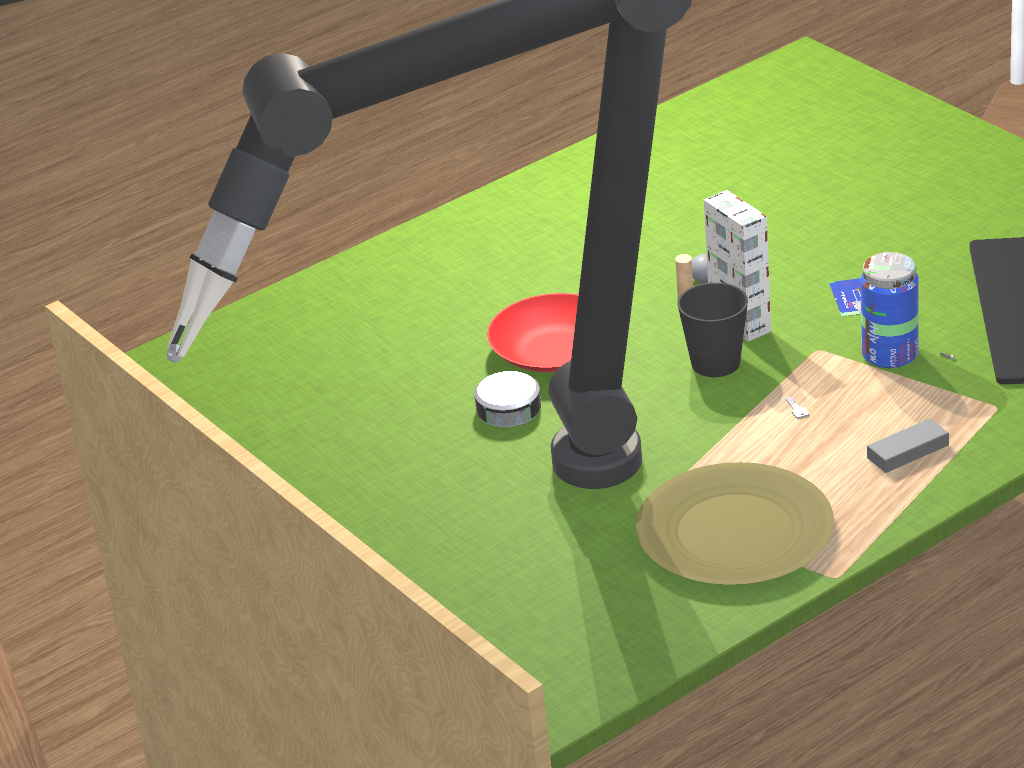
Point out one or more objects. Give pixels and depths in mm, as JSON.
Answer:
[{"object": "cup", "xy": [714, 327], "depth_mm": 3459}, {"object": "cylinder", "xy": [683, 273], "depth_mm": 3623}]

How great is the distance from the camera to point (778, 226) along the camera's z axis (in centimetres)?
381.1

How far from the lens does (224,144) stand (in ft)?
19.171

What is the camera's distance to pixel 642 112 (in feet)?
10.125

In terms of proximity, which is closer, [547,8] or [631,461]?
[547,8]

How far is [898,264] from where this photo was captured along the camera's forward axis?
3.446 m

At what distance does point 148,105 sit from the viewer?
602.1cm

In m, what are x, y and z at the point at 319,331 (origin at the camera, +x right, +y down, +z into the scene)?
(-0.265, -0.072, 3.690)

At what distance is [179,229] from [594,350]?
2457 mm

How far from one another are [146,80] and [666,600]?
3.278m

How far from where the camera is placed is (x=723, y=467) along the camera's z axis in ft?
10.927

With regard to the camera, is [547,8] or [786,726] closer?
[547,8]

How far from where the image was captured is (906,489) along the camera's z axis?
10.781 feet

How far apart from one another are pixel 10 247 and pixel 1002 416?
9.031 feet

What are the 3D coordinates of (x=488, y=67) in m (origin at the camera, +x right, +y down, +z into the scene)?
(-0.053, -0.712, 6.029)

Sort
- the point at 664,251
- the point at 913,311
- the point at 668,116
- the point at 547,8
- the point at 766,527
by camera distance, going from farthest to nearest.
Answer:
the point at 668,116, the point at 664,251, the point at 913,311, the point at 766,527, the point at 547,8

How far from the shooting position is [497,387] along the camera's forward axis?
3.481 meters

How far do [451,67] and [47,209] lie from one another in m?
2.783
